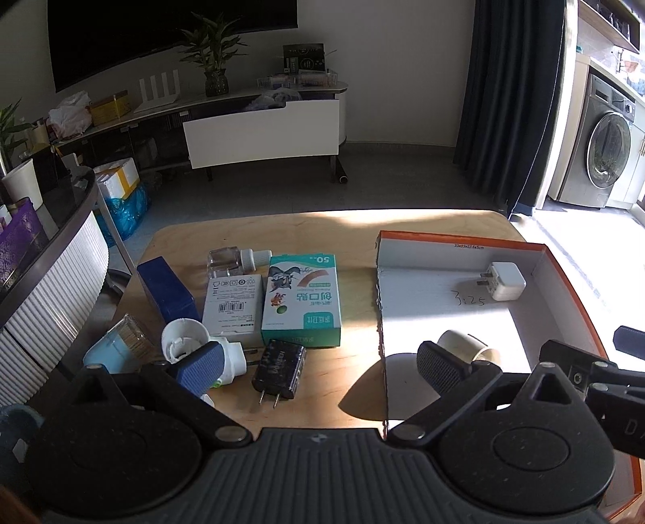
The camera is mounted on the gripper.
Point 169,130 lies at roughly 1.055 meters from the camera.
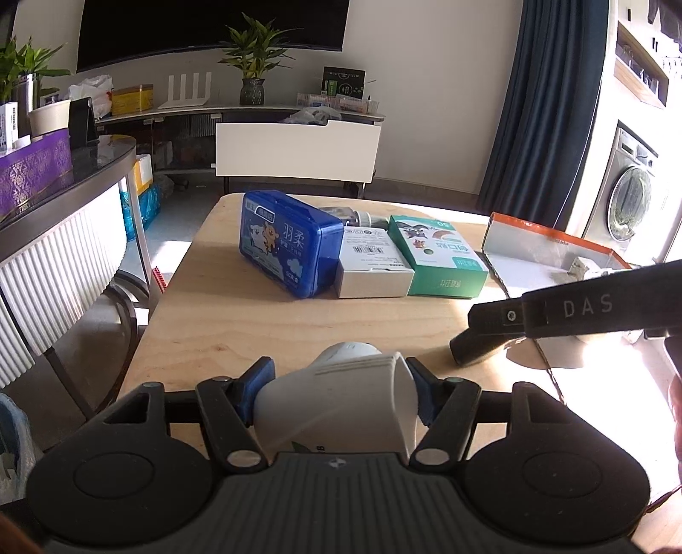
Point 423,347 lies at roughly 0.187 meters from the camera.
